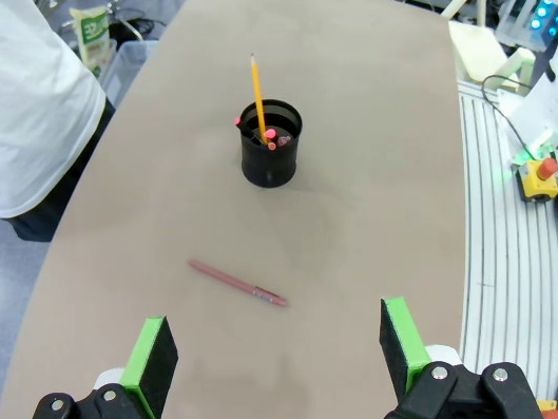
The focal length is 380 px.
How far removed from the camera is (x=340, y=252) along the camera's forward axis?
0.520m

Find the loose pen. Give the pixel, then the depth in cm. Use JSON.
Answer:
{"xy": [236, 282], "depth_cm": 49.0}

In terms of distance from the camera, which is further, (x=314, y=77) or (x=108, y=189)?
(x=314, y=77)

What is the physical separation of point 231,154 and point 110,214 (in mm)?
206

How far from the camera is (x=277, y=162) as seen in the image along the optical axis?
1.657ft

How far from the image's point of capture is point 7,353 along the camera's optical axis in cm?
124.5

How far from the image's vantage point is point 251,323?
473 mm

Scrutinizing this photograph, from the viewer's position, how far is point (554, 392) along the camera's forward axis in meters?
0.546

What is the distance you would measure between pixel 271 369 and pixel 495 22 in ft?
9.629

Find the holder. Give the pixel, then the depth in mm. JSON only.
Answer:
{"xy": [271, 146], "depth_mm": 472}

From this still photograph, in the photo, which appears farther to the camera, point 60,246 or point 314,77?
point 314,77

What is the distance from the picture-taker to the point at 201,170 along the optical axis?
568mm

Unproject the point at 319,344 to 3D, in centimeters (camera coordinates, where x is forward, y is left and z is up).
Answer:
(46.4, -5.1, -17.1)

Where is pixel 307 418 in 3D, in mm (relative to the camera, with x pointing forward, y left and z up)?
(421, -36, -256)

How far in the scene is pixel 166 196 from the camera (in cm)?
54.6

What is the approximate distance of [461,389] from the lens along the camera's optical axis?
89mm

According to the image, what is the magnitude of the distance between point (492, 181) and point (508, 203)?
62 millimetres

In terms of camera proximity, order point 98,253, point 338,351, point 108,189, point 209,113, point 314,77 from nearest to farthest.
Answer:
1. point 338,351
2. point 98,253
3. point 108,189
4. point 209,113
5. point 314,77

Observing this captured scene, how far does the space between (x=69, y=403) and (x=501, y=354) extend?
2.344ft
